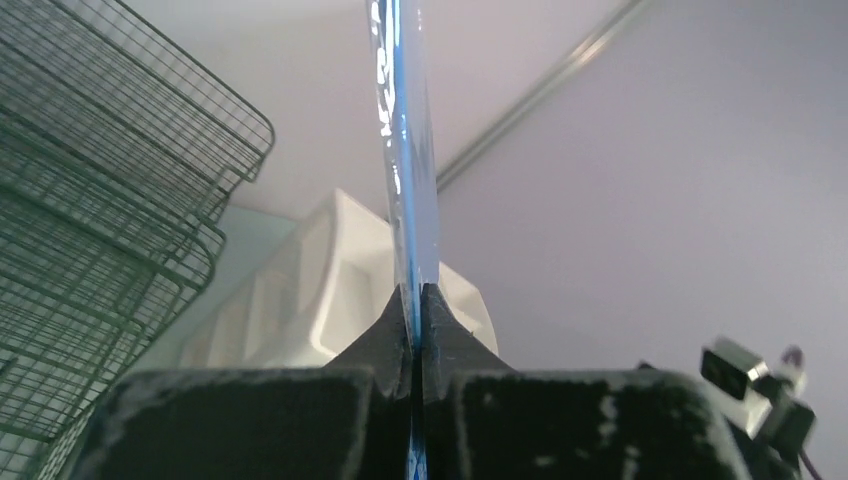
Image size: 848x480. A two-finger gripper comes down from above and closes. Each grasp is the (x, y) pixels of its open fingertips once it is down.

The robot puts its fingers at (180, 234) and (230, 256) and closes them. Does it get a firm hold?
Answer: No

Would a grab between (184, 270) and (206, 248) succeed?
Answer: Yes

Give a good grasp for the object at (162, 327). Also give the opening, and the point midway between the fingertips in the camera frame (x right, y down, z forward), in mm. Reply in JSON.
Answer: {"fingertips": [[168, 275], [222, 294]], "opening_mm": 68, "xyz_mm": [-278, 52, 517]}

